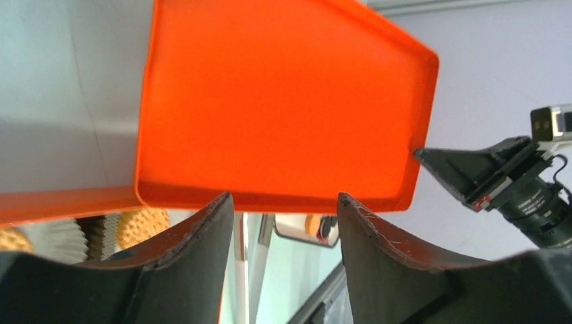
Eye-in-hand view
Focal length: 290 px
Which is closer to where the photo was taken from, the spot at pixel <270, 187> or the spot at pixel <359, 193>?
the spot at pixel <270, 187>
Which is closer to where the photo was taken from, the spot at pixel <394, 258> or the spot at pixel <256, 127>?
the spot at pixel <394, 258>
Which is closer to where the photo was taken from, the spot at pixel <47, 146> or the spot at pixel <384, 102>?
the spot at pixel <47, 146>
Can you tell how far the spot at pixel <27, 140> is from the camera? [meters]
0.185 meters
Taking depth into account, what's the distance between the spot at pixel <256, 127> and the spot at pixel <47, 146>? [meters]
0.147 meters
